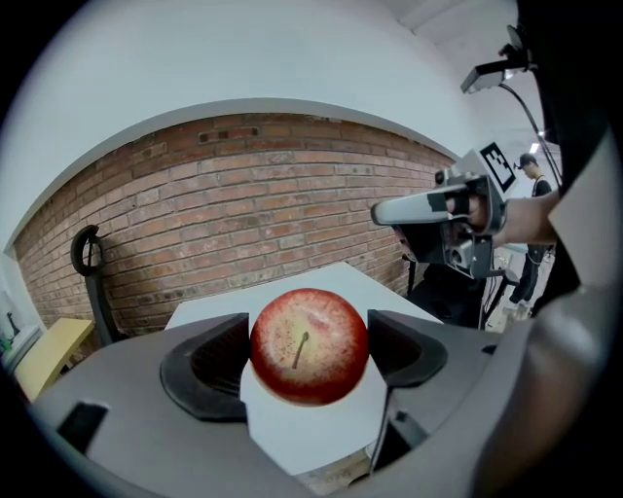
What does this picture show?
A fisheye view from a gripper shows its jaws around a red apple, with a white table, a brick wall and a second gripper-like device beyond.
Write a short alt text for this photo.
Wide-angle gripper view of a red apple between two jaws in a room with a brick wall.
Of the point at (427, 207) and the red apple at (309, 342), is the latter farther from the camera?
No.
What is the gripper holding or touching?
A red apple
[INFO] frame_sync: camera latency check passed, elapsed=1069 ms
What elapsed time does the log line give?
1069 ms
